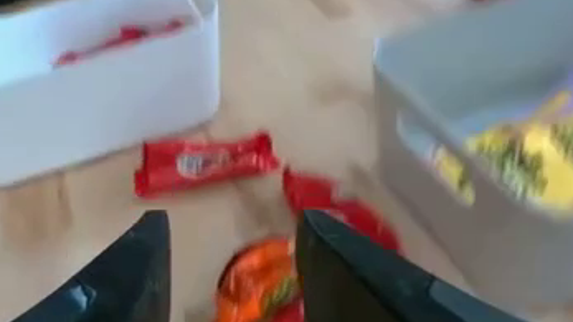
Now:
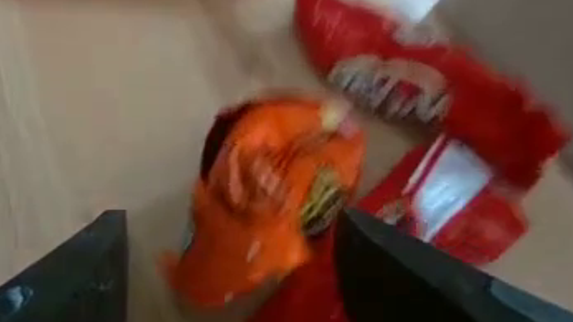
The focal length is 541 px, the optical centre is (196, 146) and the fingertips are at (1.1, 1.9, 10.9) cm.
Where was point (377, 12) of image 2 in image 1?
[322, 183]
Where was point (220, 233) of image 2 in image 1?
[225, 307]
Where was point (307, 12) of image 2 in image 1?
[287, 188]
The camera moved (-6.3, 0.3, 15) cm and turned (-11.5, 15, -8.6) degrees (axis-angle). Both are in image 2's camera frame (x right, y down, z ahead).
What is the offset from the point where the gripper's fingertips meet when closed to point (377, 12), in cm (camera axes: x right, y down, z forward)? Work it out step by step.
In image 1: (322, 183)
Lens distortion: small
Corrected for the turn = (322, 183) rotated by (11.5, -15, 8.6) degrees = (180, 82)
Shift in x = 180 - 377 = -197 px
Pixels from centre = 180 - 196 = -16 px
Depth = (focal length * move right - pixels from centre * move ahead) / shift = (541 * (-6.3) - (-16) * 15) / (-197) = (-3408.3 - (-240)) / (-197) = -3168.3 / (-197) = 16.1 cm
Right of the camera = (x - centre x) * depth / focal length = (377 - 196) * 16.1 / 541 = 5.4 cm
Down from the camera = (y - centre y) * depth / focal length = (12 - 146) * 16.1 / 541 = -4.0 cm
From the fingertips = (right, down, depth) - fingertips = (5.4, -4.0, 16.1) - (1.1, 1.9, 10.9) = (4.3, -5.9, 5.2) cm
Between the fingers? no
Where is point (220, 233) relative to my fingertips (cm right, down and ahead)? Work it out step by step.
In image 1: (225, 307)
Lens distortion: small
Corrected for the turn = (225, 307) rotated by (11.5, -15, 8.6) degrees = (67, 188)
Shift in x = 67 - 220 = -153 px
Pixels from centre = 67 - 196 = -129 px
Depth = (focal length * move right - pixels from centre * move ahead) / shift = (541 * (-6.3) - (-129) * 15) / (-153) = (-3408.3 - (-1935)) / (-153) = -1473.3 / (-153) = 9.6 cm
Right of the camera = (x - centre x) * depth / focal length = (220 - 196) * 9.6 / 541 = 0.4 cm
Down from the camera = (y - centre y) * depth / focal length = (233 - 146) * 9.6 / 541 = 1.5 cm
From the fingertips = (right, down, depth) - fingertips = (0.4, 1.5, 9.6) - (1.1, 1.9, 10.9) = (-0.7, -0.4, -1.3) cm
Between the fingers? yes
